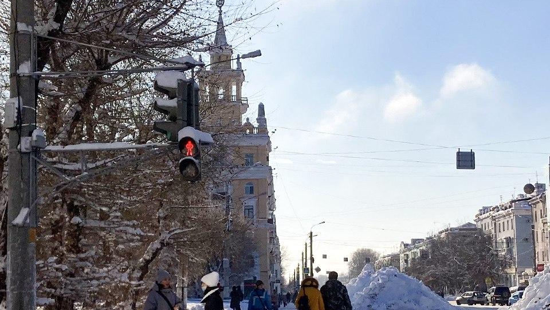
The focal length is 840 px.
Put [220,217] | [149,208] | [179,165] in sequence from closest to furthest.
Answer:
1. [179,165]
2. [149,208]
3. [220,217]

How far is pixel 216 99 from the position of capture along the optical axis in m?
25.8

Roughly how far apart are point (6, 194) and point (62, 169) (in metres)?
2.15

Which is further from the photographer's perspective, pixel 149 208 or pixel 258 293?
pixel 149 208

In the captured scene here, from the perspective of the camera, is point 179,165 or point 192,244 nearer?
point 179,165

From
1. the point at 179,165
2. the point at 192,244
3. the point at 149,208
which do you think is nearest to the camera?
the point at 179,165

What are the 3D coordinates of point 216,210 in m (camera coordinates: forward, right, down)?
(43.21, -2.90, 2.82)

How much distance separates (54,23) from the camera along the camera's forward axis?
12.6 m

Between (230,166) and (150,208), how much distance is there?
3460 mm

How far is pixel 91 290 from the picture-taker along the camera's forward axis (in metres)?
17.8

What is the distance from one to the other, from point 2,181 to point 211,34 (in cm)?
449

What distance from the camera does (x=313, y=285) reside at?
16579 millimetres

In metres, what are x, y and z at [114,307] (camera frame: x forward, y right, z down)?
(24.01, -4.42, 4.24)

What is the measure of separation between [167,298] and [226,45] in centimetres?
601

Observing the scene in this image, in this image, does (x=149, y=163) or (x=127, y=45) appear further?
(x=149, y=163)

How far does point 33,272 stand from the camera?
37.8 feet

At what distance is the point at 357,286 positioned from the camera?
158 ft

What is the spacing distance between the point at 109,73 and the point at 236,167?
16691 millimetres

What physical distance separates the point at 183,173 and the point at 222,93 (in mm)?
18713

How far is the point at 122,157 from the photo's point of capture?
37.1 ft

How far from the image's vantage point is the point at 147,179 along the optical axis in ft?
69.6

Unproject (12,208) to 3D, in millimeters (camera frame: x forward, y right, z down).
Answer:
(11488, -3403, 699)

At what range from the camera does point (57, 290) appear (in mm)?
17470
